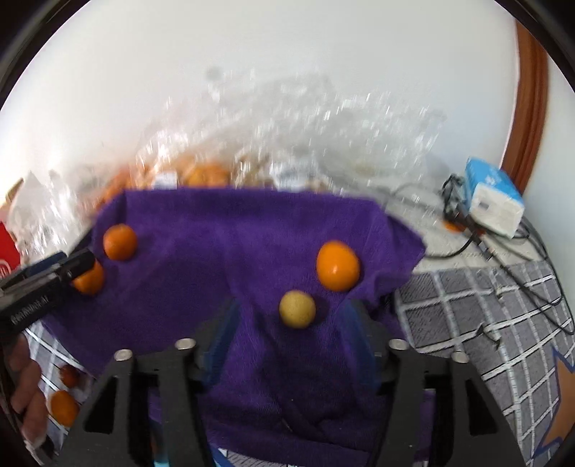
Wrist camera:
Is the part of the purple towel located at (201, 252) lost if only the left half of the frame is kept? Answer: no
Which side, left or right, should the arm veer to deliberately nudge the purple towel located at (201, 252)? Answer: left
